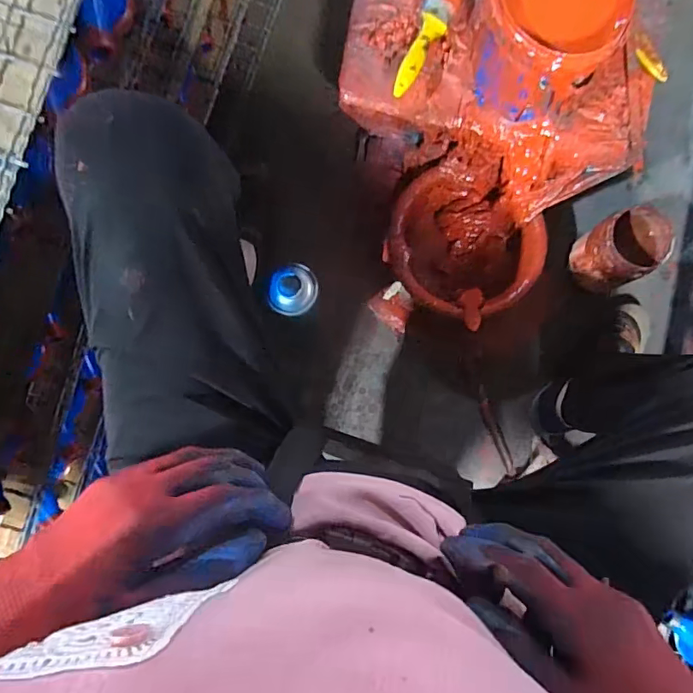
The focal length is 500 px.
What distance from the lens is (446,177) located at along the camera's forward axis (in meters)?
0.73

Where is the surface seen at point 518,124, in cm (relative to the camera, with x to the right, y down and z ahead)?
(21.5, -27.0, 61.7)

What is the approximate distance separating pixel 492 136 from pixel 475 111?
0.04 meters

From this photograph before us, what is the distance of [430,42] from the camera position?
23.56 inches

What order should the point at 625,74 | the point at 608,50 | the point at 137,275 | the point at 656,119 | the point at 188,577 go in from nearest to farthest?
the point at 188,577
the point at 137,275
the point at 608,50
the point at 625,74
the point at 656,119

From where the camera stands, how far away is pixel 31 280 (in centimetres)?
49.6

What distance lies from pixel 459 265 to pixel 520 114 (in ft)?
0.72

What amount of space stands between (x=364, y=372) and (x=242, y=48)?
0.54 m

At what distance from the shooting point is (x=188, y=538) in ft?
0.81

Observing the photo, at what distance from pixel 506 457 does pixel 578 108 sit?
19.14 inches

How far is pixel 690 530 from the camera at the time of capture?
0.34 m

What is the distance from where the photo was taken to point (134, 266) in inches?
12.95

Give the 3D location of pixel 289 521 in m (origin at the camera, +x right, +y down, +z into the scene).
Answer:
(-0.033, 0.106, 0.293)

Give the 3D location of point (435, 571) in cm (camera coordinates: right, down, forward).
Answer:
(5.2, 13.2, 27.7)

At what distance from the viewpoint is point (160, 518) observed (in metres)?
0.24

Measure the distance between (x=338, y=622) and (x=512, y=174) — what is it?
24.65 inches

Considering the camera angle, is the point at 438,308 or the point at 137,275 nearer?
the point at 137,275

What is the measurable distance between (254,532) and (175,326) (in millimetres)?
151

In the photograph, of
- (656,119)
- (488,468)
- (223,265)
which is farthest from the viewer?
(656,119)

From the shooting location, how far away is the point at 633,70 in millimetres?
616

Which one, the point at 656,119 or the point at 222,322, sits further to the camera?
the point at 656,119

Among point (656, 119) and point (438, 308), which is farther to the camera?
point (656, 119)

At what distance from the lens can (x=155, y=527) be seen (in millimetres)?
239
